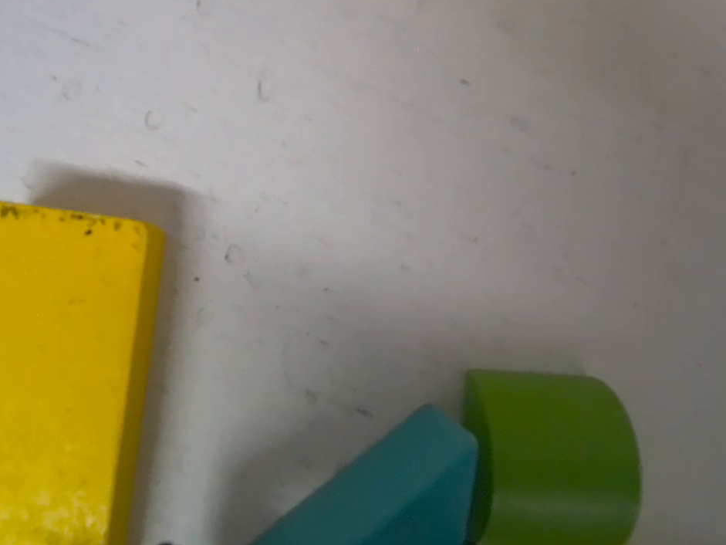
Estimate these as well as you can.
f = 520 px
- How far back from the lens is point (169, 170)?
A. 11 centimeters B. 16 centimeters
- A.
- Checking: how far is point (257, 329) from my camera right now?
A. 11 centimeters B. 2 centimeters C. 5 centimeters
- A.
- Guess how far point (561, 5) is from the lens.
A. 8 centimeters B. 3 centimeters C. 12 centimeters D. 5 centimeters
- C.
